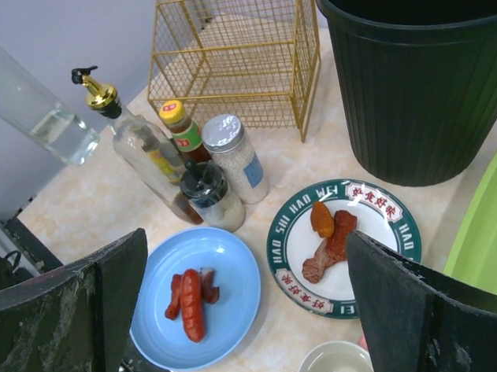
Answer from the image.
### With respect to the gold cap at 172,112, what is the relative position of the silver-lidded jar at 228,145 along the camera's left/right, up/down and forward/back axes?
0.071m to the right; 0.042m down; 0.005m forward.

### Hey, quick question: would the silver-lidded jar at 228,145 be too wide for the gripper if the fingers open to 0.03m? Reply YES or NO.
YES.

